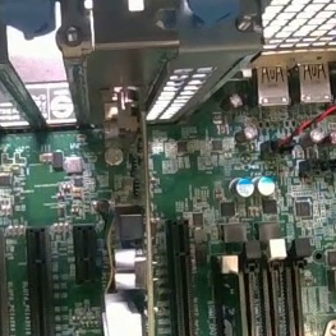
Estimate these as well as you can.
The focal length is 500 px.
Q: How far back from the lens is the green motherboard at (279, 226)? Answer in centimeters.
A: Around 23.3 centimeters
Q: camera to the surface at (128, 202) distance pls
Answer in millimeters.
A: Around 225 millimeters
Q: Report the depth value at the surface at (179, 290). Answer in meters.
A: Around 0.221 meters
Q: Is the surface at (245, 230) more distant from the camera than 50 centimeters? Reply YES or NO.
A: NO
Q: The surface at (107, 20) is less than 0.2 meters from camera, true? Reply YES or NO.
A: YES
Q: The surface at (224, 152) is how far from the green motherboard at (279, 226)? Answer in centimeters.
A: Around 4.1 centimeters
